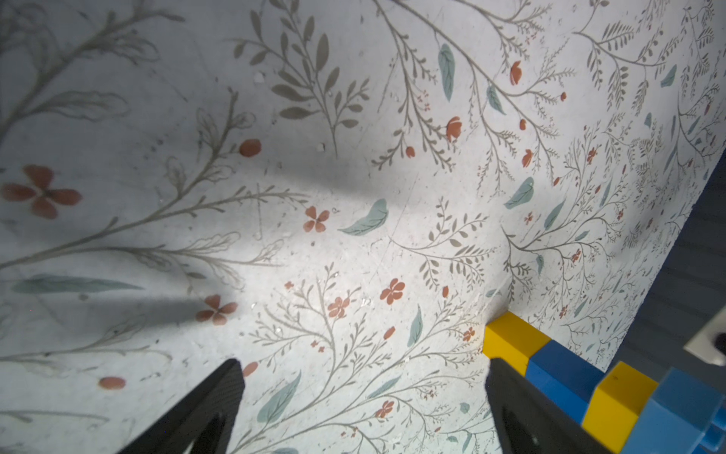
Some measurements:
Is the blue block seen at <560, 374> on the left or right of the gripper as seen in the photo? right
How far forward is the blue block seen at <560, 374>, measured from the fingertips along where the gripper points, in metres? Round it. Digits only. 0.05
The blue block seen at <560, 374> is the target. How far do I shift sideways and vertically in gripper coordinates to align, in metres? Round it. 0.14 right, 0.08 down
